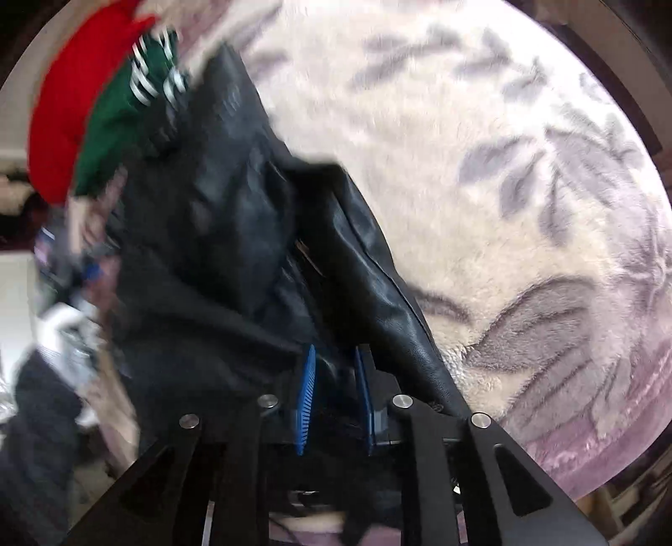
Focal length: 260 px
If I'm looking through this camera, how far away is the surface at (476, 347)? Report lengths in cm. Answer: Somewhere near 14.0 centimeters.
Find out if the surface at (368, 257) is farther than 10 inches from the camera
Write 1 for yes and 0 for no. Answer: 0
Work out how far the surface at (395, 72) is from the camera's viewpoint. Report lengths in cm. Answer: Maybe 15.0 centimeters.
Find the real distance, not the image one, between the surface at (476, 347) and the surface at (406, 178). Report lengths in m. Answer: Close to 0.117 meters.
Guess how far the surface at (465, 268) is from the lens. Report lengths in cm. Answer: Somewhere near 14.5 centimeters.
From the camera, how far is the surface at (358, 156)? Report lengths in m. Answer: It's roughly 0.168 meters from the lens.
